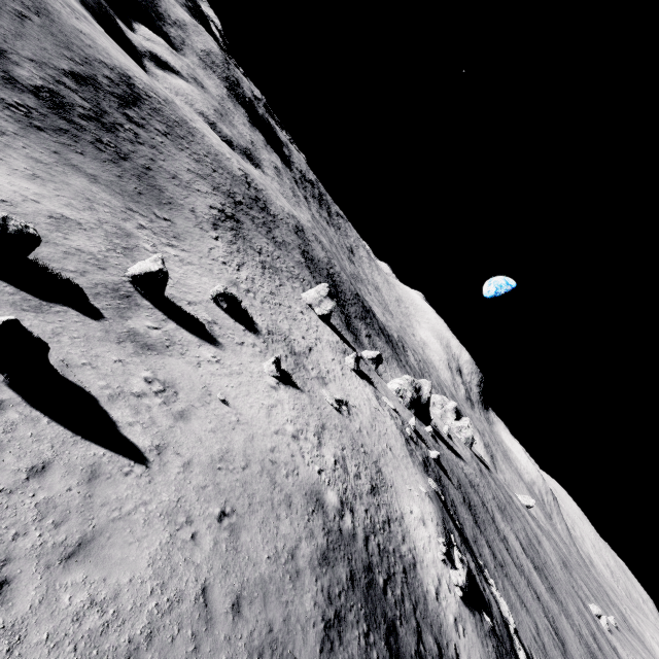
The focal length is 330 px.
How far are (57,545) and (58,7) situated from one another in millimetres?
62587

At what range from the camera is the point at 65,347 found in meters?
11.0

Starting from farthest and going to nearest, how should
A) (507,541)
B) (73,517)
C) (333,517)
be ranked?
(507,541) → (333,517) → (73,517)

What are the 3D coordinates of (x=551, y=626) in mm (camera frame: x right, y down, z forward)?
(32409, 43388, 48125)

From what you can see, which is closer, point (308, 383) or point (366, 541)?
point (366, 541)

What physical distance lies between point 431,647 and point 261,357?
1921 cm

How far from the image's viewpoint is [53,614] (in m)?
5.79

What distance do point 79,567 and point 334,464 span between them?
14950 mm

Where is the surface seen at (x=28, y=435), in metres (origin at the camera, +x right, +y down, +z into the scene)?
(-7.06, 2.47, 7.72)

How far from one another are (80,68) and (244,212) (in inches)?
1047

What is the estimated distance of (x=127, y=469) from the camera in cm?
897

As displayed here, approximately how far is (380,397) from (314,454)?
2905 centimetres

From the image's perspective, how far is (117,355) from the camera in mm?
12789

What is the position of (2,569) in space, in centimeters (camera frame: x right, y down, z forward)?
(-567, 417, 571)

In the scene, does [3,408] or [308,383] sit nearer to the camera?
[3,408]

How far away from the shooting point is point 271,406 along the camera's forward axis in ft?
66.1

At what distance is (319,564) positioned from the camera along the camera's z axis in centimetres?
1241

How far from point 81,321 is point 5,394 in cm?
538

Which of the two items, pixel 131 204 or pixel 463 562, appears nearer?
pixel 463 562

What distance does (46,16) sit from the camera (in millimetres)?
36250

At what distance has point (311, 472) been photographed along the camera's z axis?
56.6ft

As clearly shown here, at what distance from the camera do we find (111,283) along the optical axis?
17.2 meters

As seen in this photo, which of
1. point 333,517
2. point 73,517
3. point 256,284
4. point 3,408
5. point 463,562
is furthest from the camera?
point 256,284
